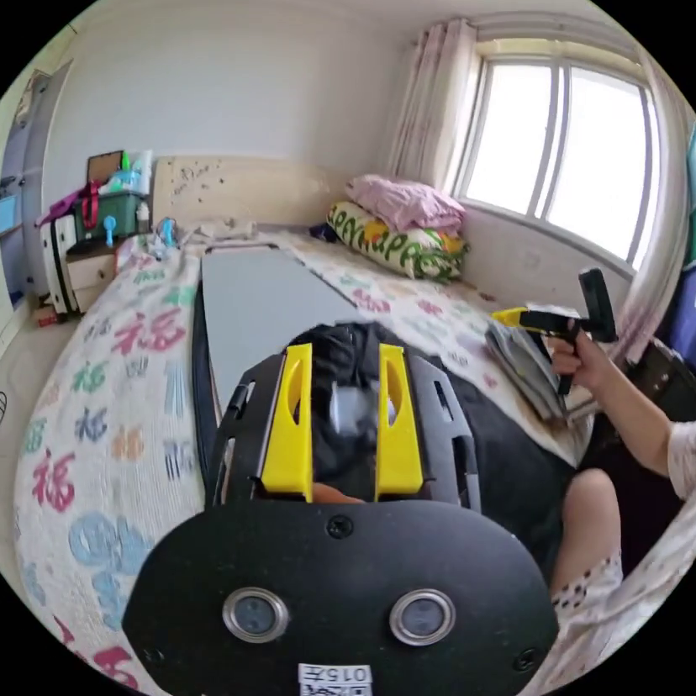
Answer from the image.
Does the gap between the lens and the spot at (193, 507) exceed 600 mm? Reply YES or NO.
NO
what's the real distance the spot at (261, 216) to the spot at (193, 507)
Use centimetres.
approximately 226.3 cm
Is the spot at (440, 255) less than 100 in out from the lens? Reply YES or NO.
YES
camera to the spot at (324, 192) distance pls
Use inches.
approximately 81.7 in
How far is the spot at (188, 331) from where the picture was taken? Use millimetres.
approximately 571 mm
